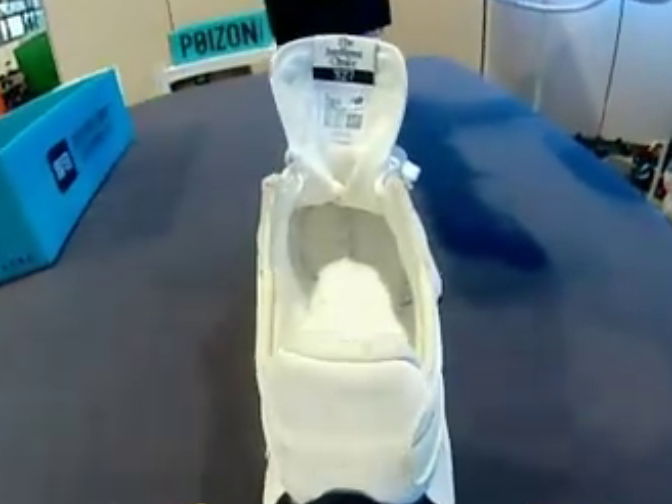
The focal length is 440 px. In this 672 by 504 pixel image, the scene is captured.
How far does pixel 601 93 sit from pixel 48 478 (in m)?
2.69

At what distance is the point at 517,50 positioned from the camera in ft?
6.32

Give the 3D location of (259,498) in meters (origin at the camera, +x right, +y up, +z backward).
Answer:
(-0.041, -0.121, -0.189)

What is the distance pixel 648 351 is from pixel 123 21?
2680mm

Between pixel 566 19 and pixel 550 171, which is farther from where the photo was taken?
pixel 566 19

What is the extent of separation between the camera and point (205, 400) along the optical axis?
9.53 inches

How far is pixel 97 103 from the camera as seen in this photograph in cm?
53.8

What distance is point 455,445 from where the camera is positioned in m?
0.20

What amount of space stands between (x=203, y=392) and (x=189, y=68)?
1650 millimetres

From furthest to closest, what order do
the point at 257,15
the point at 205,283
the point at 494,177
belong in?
the point at 257,15 > the point at 494,177 > the point at 205,283

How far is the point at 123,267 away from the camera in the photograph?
1.205ft

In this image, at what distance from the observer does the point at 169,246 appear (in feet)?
1.26

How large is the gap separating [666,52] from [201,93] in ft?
8.06

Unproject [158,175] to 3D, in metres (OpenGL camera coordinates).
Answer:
(-0.226, 0.107, -0.523)

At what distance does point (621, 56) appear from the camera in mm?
1849

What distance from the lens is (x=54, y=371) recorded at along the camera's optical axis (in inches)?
10.79

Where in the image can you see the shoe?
(347, 328)

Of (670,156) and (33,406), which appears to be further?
(670,156)
